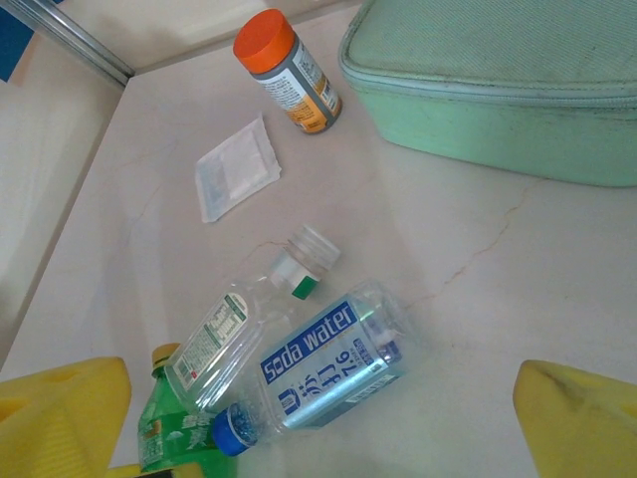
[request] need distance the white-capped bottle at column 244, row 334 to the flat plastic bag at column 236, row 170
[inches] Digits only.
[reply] 8.3
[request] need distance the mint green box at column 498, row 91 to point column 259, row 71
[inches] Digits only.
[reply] 7.6
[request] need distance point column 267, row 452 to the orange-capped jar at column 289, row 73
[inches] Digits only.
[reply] 12.0
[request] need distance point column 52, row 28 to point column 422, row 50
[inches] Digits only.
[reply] 25.8
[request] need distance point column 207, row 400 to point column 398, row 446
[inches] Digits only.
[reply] 5.4
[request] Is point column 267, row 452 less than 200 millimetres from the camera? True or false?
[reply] False
